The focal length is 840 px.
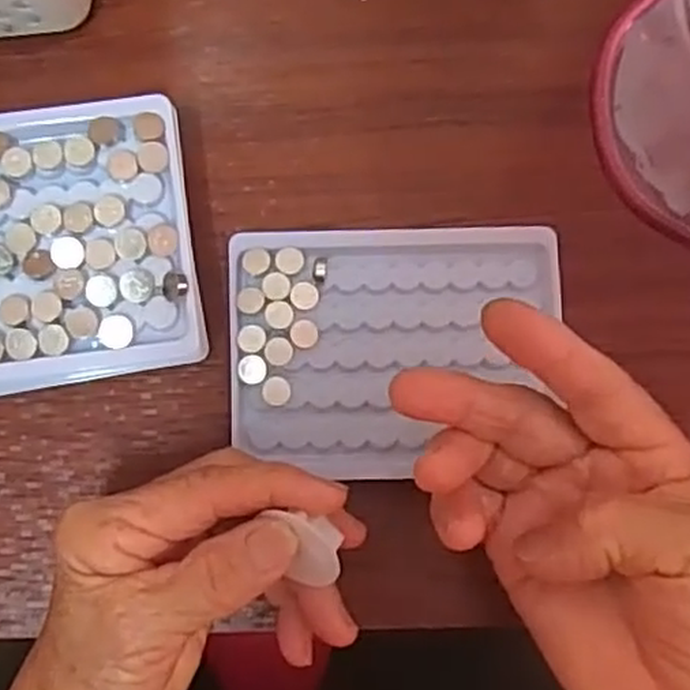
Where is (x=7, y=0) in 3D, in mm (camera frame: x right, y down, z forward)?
(-128, -130, 302)

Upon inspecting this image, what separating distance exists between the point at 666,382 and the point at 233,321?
17.1cm

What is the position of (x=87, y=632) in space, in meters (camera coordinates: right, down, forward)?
(-0.083, 0.092, 0.261)

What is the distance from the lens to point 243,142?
0.357m

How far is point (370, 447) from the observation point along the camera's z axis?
335mm

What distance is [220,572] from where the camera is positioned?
0.263 m

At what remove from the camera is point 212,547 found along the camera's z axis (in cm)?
26.8

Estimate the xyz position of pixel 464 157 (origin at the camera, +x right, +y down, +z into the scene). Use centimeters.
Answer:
(4.7, -7.8, 35.4)

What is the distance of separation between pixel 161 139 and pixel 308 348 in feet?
0.319

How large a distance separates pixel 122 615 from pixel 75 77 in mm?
222

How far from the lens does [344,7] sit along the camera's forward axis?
1.180ft

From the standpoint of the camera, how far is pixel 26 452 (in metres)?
0.328

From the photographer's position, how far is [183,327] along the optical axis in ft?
0.976

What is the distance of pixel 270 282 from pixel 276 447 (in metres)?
0.065

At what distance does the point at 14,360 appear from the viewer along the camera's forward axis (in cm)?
28.7

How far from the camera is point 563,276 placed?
345 mm
